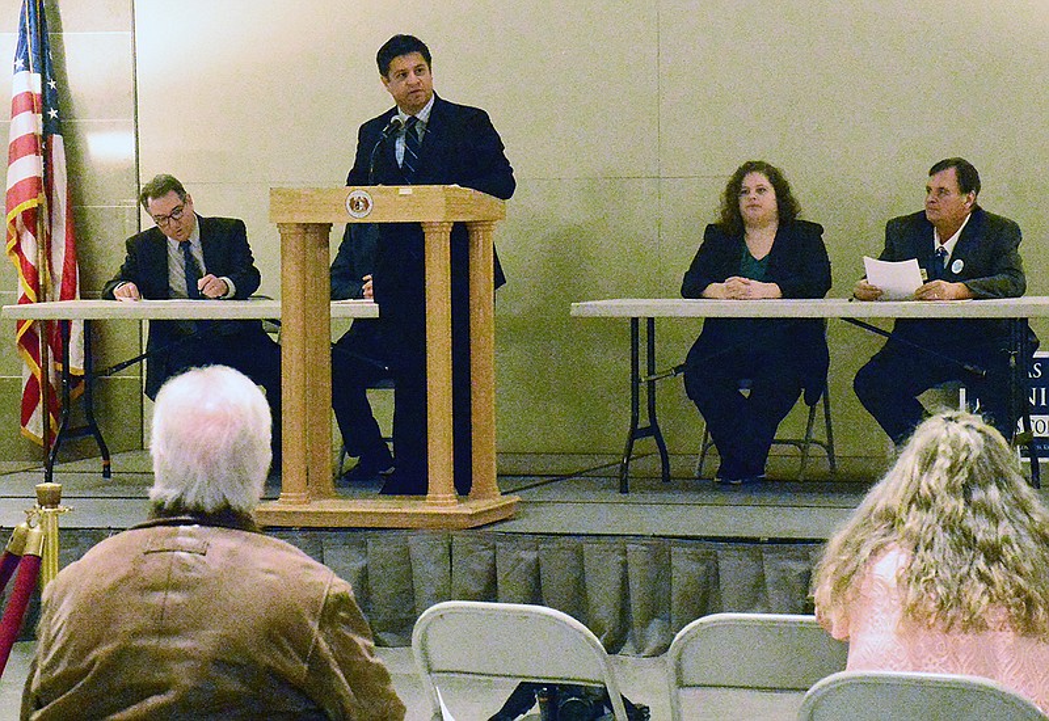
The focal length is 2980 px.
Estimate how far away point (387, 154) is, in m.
10.031
